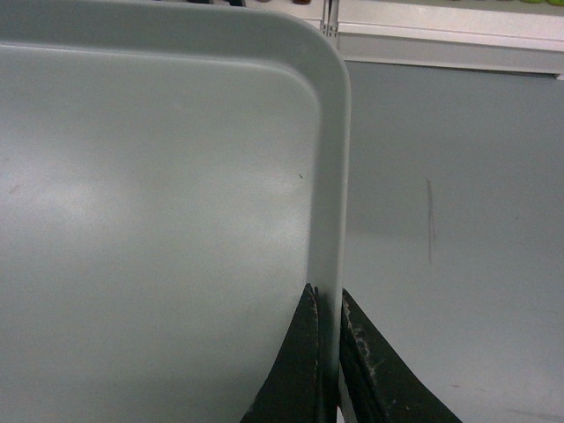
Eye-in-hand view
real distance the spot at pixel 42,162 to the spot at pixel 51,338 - 5.8 cm
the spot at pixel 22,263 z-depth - 10.7 cm
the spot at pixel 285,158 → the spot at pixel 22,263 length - 8.8 cm
